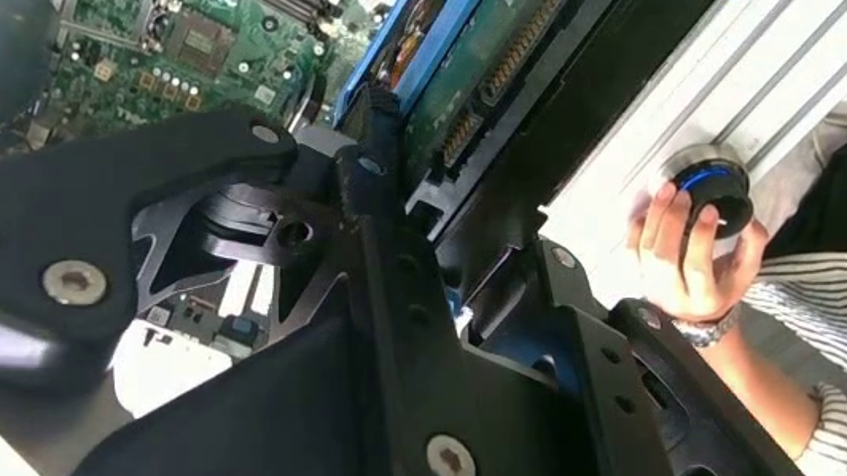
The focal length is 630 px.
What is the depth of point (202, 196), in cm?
9.5
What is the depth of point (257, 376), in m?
0.071
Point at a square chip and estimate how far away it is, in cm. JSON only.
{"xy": [199, 42], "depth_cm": 45.3}
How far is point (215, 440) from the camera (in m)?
0.062
